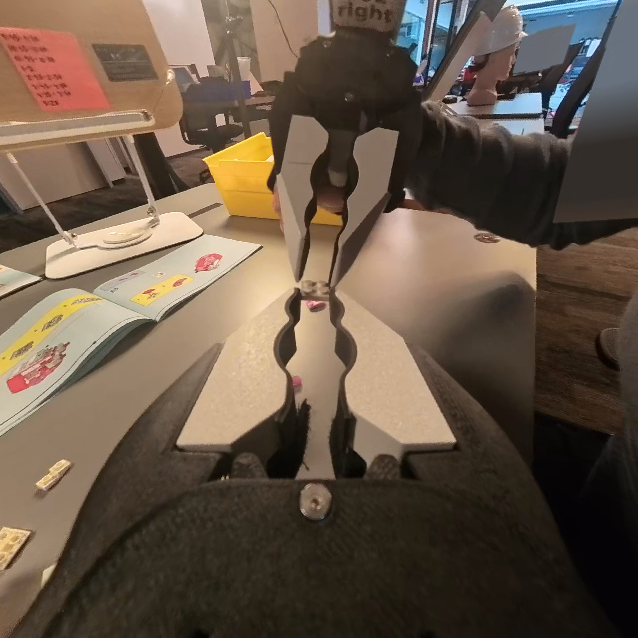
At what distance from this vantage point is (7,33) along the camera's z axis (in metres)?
0.306

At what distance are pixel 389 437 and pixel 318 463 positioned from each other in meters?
0.132

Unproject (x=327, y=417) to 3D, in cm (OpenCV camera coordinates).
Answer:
(0.6, 7.5, 20.2)

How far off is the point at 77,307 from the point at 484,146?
0.429 meters

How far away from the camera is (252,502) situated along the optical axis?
50mm

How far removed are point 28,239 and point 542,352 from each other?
3662mm

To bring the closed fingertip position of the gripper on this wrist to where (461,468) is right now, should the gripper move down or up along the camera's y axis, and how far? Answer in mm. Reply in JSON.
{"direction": "down", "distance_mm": 48}

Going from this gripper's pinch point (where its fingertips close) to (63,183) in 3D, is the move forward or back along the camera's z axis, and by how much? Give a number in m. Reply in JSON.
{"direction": "forward", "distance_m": 2.904}

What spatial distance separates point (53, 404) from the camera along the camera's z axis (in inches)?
8.71

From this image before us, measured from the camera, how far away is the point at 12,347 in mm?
267

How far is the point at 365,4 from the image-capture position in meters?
0.151

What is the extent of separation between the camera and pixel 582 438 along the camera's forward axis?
29.6 cm

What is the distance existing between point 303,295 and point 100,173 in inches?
179.38

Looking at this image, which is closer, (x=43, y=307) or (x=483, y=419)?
(x=483, y=419)

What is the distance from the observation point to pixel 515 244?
389 mm

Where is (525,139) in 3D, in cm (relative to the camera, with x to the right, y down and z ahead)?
(18.7, -16.2, 24.3)

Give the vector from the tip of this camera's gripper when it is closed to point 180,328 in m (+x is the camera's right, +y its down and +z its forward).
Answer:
(-0.149, 0.025, 0.134)

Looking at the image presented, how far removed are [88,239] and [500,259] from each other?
65.7 cm

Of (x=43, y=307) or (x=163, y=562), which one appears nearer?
(x=163, y=562)

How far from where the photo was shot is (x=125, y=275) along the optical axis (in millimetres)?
369

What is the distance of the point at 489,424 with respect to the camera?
0.068m

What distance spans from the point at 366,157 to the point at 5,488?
1.023 feet

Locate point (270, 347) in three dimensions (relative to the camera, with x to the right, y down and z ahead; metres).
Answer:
(-0.017, 0.010, 0.093)

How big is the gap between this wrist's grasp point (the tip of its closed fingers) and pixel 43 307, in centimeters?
33.1

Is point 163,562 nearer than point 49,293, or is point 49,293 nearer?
point 163,562

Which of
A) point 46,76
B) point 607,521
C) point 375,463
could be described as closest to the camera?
point 375,463

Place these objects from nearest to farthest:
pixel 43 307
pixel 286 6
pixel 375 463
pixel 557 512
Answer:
pixel 375 463
pixel 557 512
pixel 43 307
pixel 286 6
